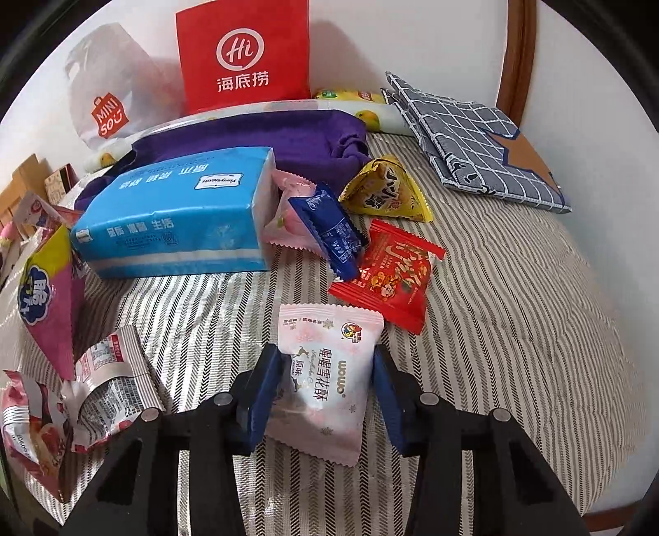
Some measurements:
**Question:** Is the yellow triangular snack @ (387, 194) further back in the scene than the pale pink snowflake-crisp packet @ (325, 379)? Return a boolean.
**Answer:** true

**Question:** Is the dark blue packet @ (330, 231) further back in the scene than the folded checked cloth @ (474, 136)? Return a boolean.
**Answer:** false

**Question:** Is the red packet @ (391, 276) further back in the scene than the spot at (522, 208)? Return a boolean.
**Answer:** false

